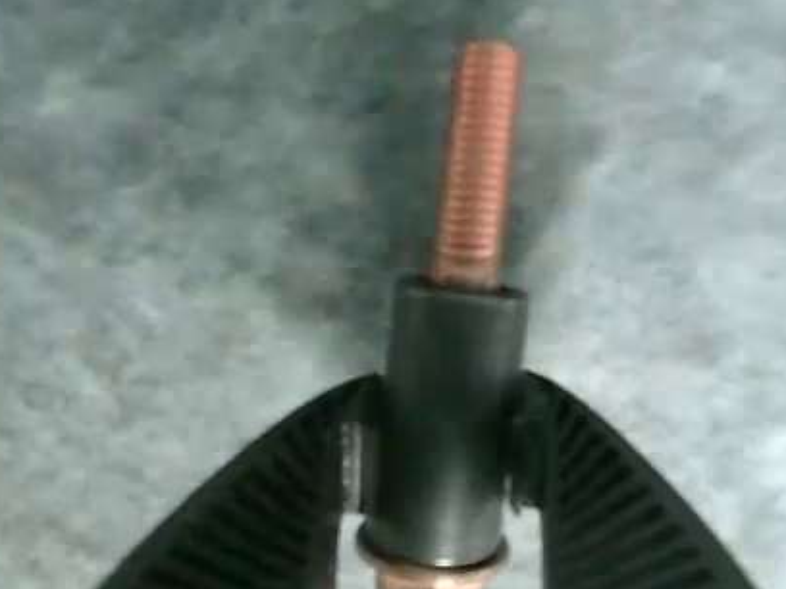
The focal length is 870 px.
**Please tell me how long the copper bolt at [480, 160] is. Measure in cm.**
It's 3.4 cm long.

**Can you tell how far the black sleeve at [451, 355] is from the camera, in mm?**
Looks like 115 mm.

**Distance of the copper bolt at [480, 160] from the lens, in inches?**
Close to 4.7 in.

